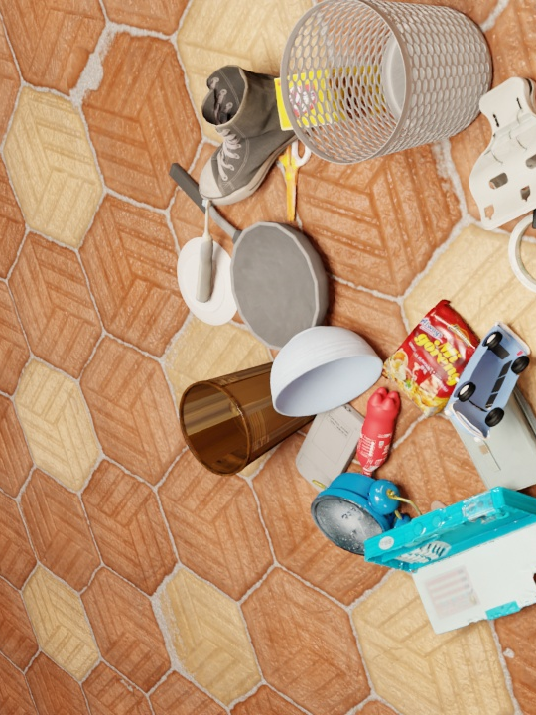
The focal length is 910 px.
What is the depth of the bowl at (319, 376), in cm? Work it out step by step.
Opposite edges: (270, 369), (383, 369)
True size across the line of sight: about 14.6 cm
Apparent size = 383 - 270 = 113 px
Distance = focal length * true size / apparent size = 910 * 14.6 / 113 = 117.6 cm
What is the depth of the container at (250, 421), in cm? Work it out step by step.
Opposite edges: (181, 429), (272, 364)
True size across the line of sight: about 15.4 cm
Apparent size = sqrt((272 - 181)^2 + (429 - 364)^2) = 112 px
Distance = focal length * true size / apparent size = 910 * 15.4 / 112 = 125.1 cm
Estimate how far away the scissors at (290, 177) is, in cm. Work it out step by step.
Opposite edges: (306, 147), (289, 222)
True size across the line of sight: about 10.1 cm
Apparent size = sqrt((306 - 289)^2 + (222 - 147)^2) = 77 px
Distance = focal length * true size / apparent size = 910 * 10.1 / 77 = 119.4 cm
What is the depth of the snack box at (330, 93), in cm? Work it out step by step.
Opposite edges: (277, 103), (381, 89)
True size across the line of sight: about 12.3 cm
Apparent size = sqrt((381 - 277)^2 + (103 - 89)^2) = 105 px
Distance = focal length * true size / apparent size = 910 * 12.3 / 105 = 106.6 cm
